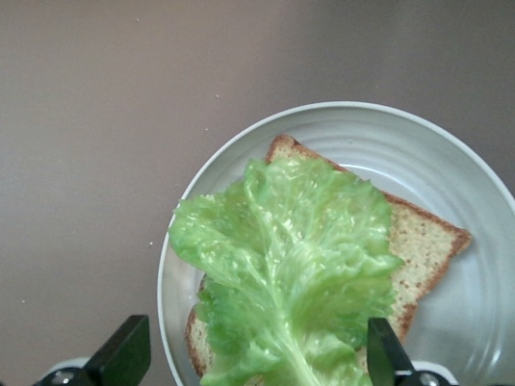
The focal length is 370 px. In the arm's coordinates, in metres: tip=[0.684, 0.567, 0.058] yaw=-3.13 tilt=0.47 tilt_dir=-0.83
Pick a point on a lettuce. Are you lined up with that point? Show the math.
Lettuce: at (294, 266)
Where the gripper would land: (267, 323)
Gap right in the picture ≈ 0.012 m
Gap up in the picture ≈ 0.026 m
Picture right, in the arm's axes = (cos(yaw), sin(yaw)) = (cos(-3.13), sin(-3.13)) = (-1.000, -0.012)
Picture up, in the arm's axes = (-sin(yaw), cos(yaw)) = (0.012, -1.000)
Move = gap right × picture right + gap up × picture up = 0.012 × (-1.000, -0.012) + 0.026 × (0.012, -1.000) = (-0.012, -0.026) m
Target = tip + move = (0.684, 0.567) + (-0.012, -0.026) = (0.672, 0.541) m
Length of the move = √((-0.012)² + (-0.026)²) = 0.029 m
Lined up (within 0.02 m)? 0.029 ≥ 0.02, so no
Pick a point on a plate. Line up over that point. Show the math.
Plate: at (480, 328)
Where the gripper would land: (267, 323)
Gap right in the picture ≈ 0.094 m
Gap up in the picture ≈ -0.004 m
Picture right, in the arm's axes = (cos(yaw), sin(yaw)) = (cos(-3.13), sin(-3.13)) = (-1.000, -0.012)
Picture up, in the arm's axes = (-sin(yaw), cos(yaw)) = (0.012, -1.000)
Move = gap right × picture right + gap up × picture up = 0.094 × (-1.000, -0.012) + (-0.004) × (0.012, -1.000) = (-0.094, 0.003) m
Target = tip + move = (0.684, 0.567) + (-0.094, 0.003) = (0.590, 0.570) m
Length of the move = √((-0.094)² + 0.003²) = 0.094 m
Lined up before the move (within 0.02 m)? 0.094 ≥ 0.02, so no
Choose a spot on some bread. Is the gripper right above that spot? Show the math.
Bread: at (425, 245)
Where the gripper would land: (267, 323)
Gap right in the picture ≈ 0.072 m
Gap up in the picture ≈ 0.035 m
Picture right, in the arm's axes = (cos(yaw), sin(yaw)) = (cos(-3.13), sin(-3.13)) = (-1.000, -0.012)
Picture up, in the arm's axes = (-sin(yaw), cos(yaw)) = (0.012, -1.000)
Move = gap right × picture right + gap up × picture up = 0.072 × (-1.000, -0.012) + 0.035 × (0.012, -1.000) = (-0.072, -0.036) m
Target = tip + move = (0.684, 0.567) + (-0.072, -0.036) = (0.612, 0.531) m
Length of the move = √((-0.072)² + (-0.036)²) = 0.080 m
Lined up (within 0.02 m)? 0.080 ≥ 0.02, so no
